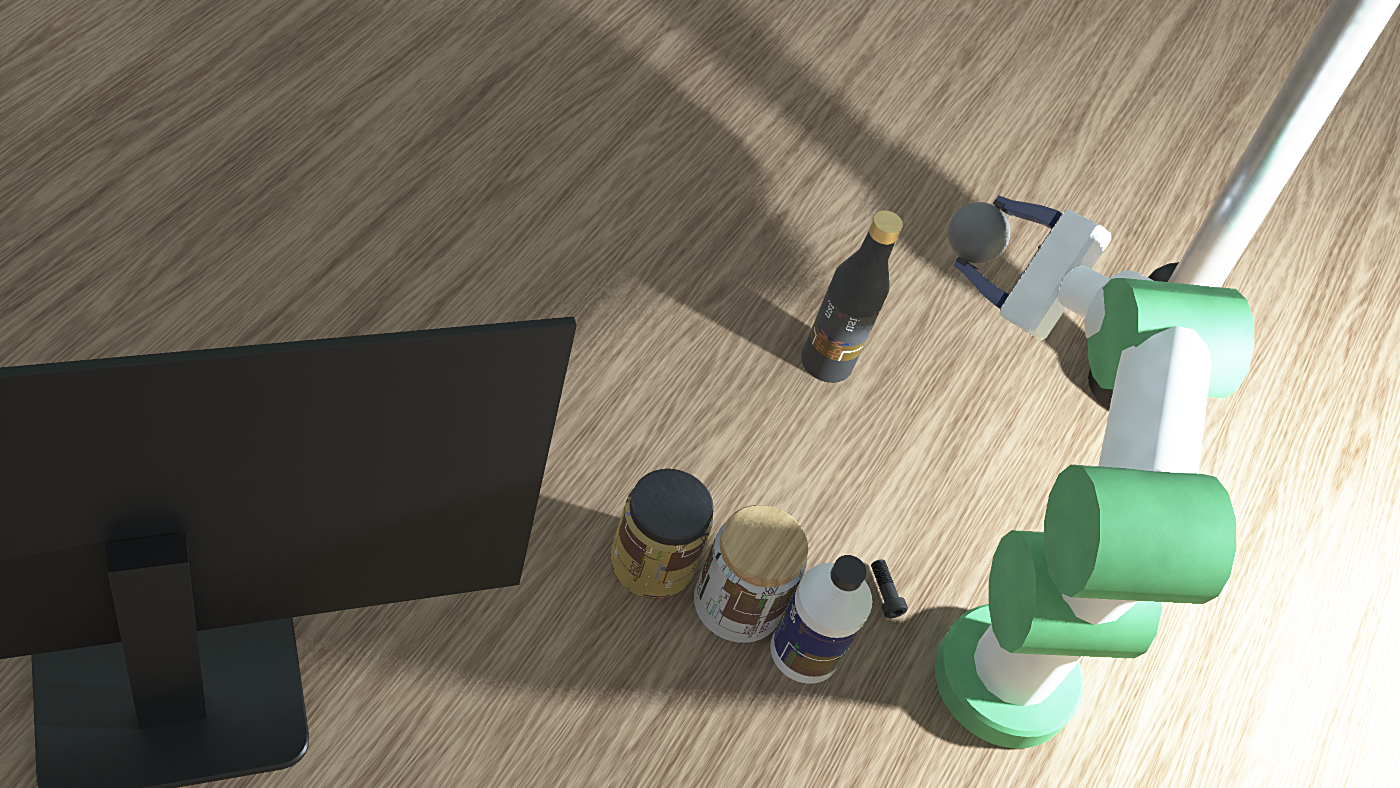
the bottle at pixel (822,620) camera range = 140 centimeters.
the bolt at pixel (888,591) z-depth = 155 centimeters.
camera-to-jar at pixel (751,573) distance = 141 centimeters.
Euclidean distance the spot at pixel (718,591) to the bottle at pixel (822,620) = 11 centimeters.
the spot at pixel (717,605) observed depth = 146 centimeters.
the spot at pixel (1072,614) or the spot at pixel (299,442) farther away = The spot at pixel (1072,614).
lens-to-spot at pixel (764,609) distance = 145 centimeters.
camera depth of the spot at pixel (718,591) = 145 centimeters.
